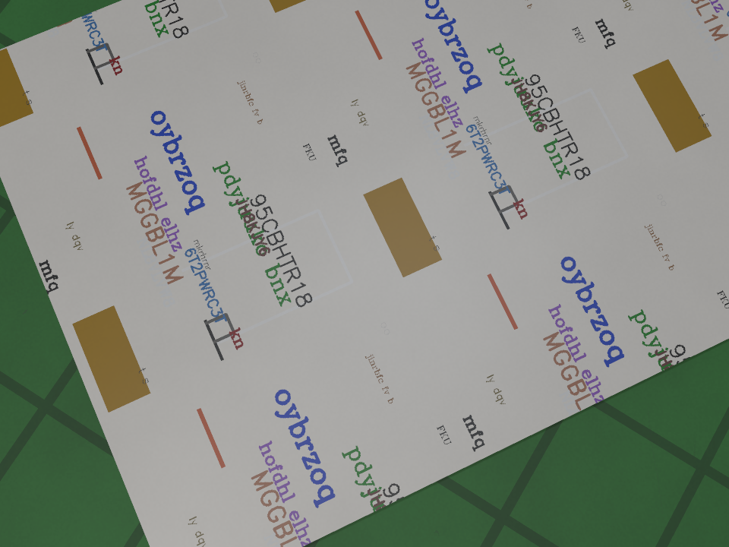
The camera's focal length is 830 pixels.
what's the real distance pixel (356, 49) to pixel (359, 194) About 4.3 centimeters.
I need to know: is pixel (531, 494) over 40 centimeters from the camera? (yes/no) No.
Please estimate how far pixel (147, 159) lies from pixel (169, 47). About 3.4 centimeters.
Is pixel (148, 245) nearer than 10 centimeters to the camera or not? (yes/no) No.
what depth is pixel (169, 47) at About 23.7 centimeters.
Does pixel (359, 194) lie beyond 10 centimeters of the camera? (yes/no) Yes.
